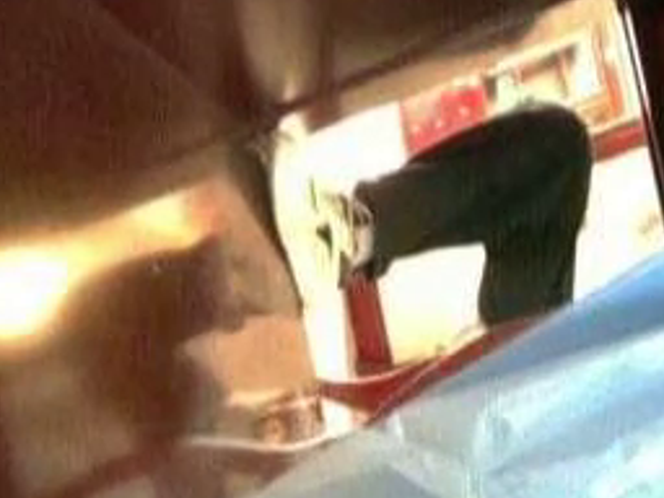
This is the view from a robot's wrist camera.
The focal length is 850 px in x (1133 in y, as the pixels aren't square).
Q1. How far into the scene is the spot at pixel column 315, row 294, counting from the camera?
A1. 142 centimetres

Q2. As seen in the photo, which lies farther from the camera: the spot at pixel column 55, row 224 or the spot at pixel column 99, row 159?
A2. the spot at pixel column 99, row 159

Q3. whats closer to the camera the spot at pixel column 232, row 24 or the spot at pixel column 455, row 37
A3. the spot at pixel column 232, row 24

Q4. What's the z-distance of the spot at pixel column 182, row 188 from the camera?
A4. 90 centimetres

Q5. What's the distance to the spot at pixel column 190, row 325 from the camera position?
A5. 84 centimetres

